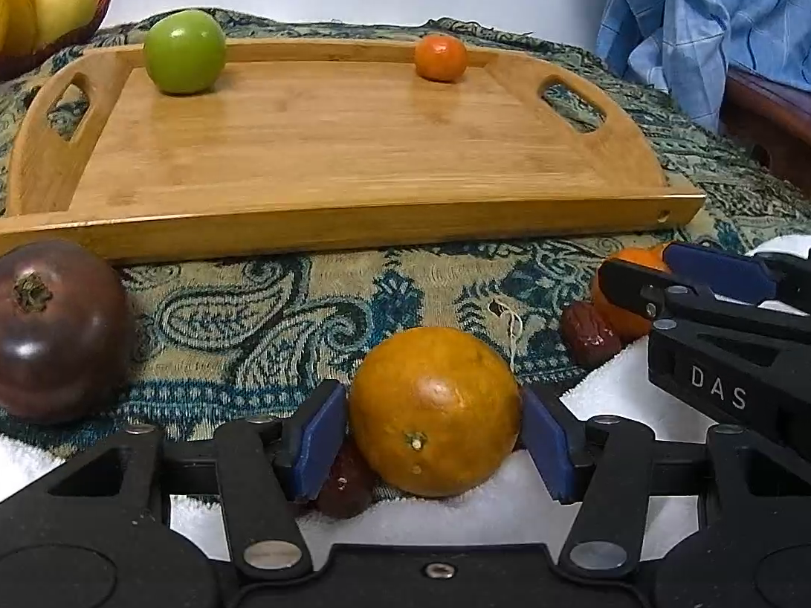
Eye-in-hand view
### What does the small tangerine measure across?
Best guess: 1.7 inches.

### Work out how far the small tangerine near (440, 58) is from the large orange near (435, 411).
approx 13.3 inches

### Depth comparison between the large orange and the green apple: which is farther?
The green apple is more distant.

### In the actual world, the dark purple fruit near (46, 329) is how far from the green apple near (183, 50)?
About 9.5 inches, straight-line.

